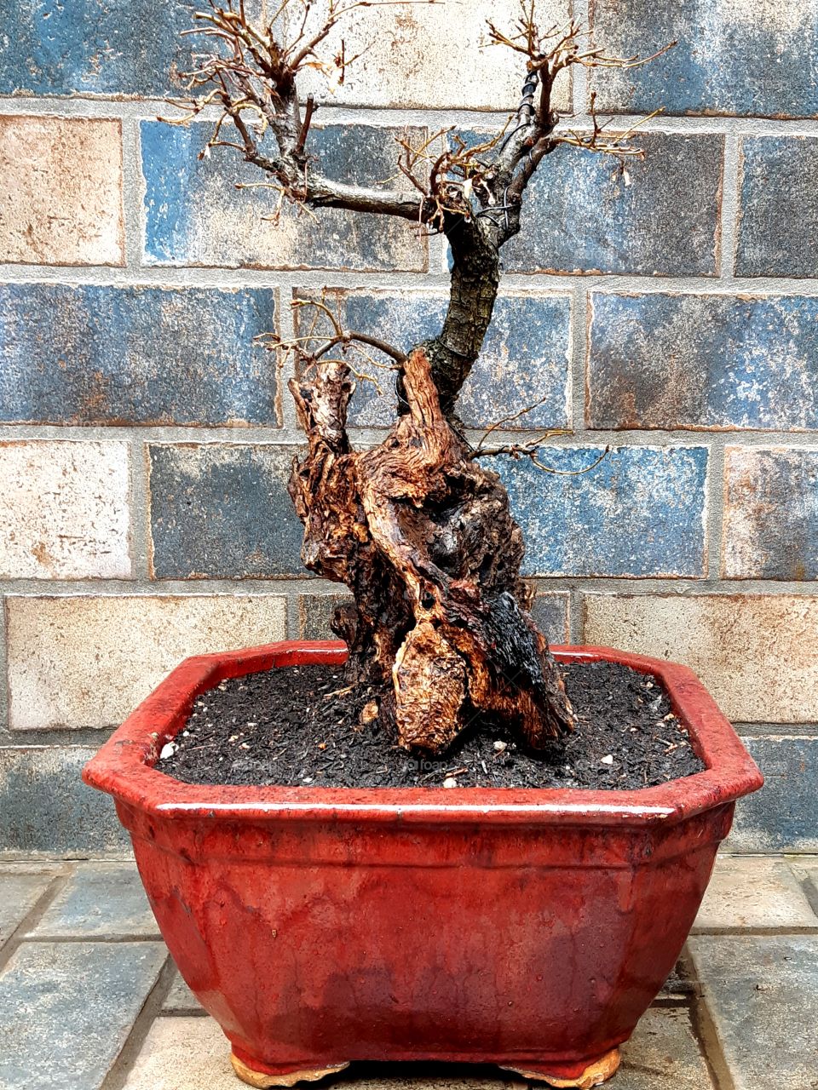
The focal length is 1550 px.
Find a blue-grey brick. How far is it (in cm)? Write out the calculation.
Location: (239, 219)
Opposite edges: (145, 193), (416, 226)
Span in pixels = √((416 − 145)² + (226 − 193)²) = 273 px
Actual span ≈ 20.7 cm
Depth = focal length × actual span ÷ span in pixels = 1550 × 20.7 ÷ 273 = 117.5 cm
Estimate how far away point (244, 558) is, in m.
1.211
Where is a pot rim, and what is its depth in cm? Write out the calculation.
Location: (410, 804)
Opposite edges: (100, 754), (759, 777)
Span in pixels = √((759 − 100)² + (777 − 754)²) = 659 px
Actual span ≈ 37.2 cm
Depth = focal length × actual span ÷ span in pixels = 1550 × 37.2 ÷ 659 = 87.5 cm
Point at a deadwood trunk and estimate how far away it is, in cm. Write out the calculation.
Location: (424, 552)
Opposite edges: (342, 362), (467, 725)
Span in pixels = √((467 − 342)² + (725 − 362)²) = 384 px
Actual span ≈ 23.7 cm
Depth = focal length × actual span ÷ span in pixels = 1550 × 23.7 ÷ 384 = 95.7 cm
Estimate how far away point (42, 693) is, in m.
1.222
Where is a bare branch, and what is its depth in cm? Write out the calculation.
Location: (533, 455)
Opposite edges: (472, 451), (607, 456)
Span in pixels = √((607 − 472)² + (456 − 451)²) = 135 px
Actual span ≈ 8.9 cm
Depth = focal length × actual span ÷ span in pixels = 1550 × 8.9 ÷ 135 = 102.2 cm
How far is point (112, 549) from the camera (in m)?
1.208
